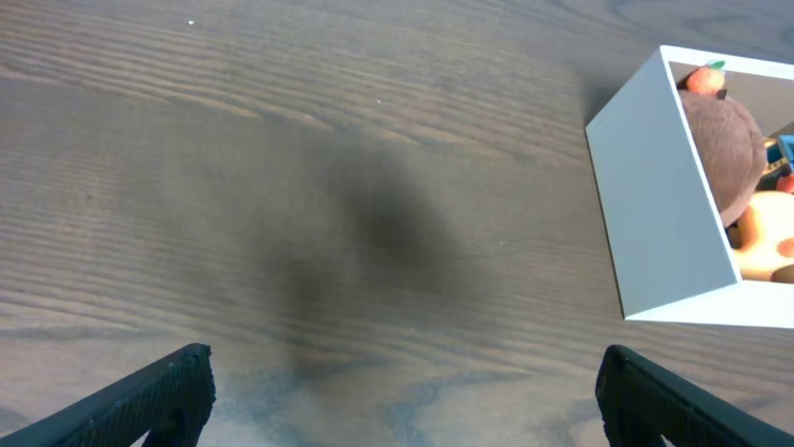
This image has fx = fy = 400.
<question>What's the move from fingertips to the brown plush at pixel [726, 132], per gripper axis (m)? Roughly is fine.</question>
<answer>To get to the brown plush at pixel [726, 132]: 0.23 metres to the right, 0.01 metres up and 0.21 metres forward.</answer>
